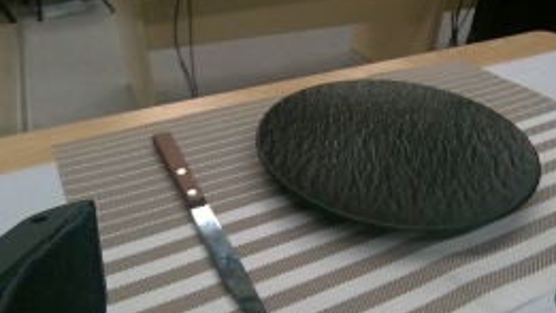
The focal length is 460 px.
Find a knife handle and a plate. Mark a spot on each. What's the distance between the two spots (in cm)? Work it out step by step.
Knife handle: at (162, 139), depth ~ 36.9 cm
Plate: at (388, 150), depth ~ 36.6 cm
Gap in the image plane ~ 17.9 cm
Depth gap = 36.9 - 36.6 = 0.3 cm
Distance = sqrt(gap in the image plane**2 + depth gap**2) = sqrt(17.9**2 + 0.3**2) = 17.9 cm
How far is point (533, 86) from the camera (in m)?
0.492
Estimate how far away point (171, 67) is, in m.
2.287
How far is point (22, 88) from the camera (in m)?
2.022
